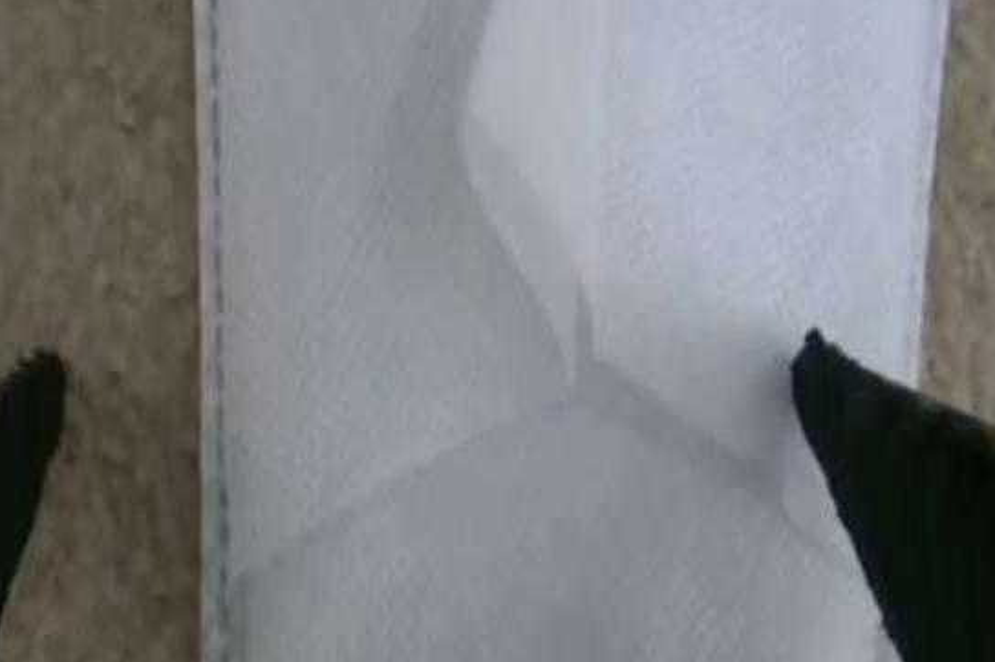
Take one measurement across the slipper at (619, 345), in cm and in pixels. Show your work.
Physical size ≈ 10.4 cm
Endpoints: (203, 345), (919, 345)
Apparent size = 919 - 203 = 716 px
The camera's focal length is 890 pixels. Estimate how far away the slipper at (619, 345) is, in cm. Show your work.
Distance = focal length * physical size / apparent size = 890 * 10.4 / 716 = 12.9 cm
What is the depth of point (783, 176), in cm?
12.7
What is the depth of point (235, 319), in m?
0.124
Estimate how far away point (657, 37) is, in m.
0.125
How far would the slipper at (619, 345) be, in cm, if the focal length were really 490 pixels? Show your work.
Distance = focal length * physical size / apparent size = 490 * 10.4 / 716 = 7.1 cm
